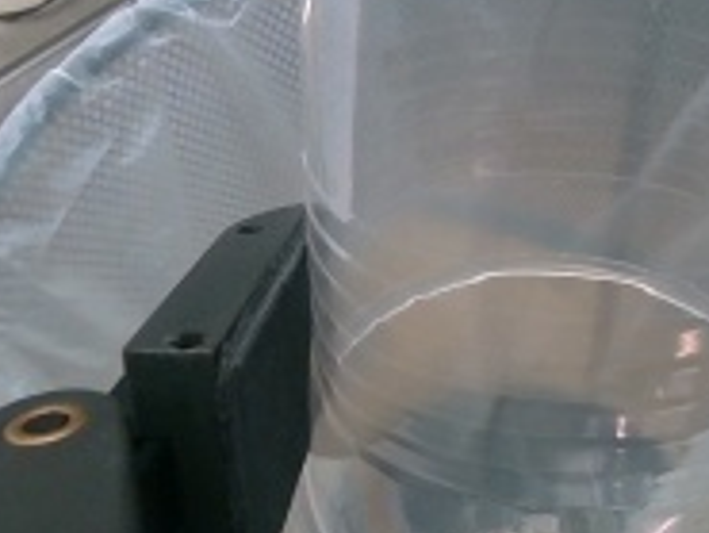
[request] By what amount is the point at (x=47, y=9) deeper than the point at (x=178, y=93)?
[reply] The point at (x=47, y=9) sits 1.65 m further back.
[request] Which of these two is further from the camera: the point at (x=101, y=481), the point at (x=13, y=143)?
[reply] The point at (x=13, y=143) lies farther out.
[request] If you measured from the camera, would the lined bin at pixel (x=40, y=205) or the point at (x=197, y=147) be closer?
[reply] It looks like the lined bin at pixel (x=40, y=205) is nearer.
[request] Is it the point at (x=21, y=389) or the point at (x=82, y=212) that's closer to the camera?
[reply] Going with the point at (x=21, y=389).
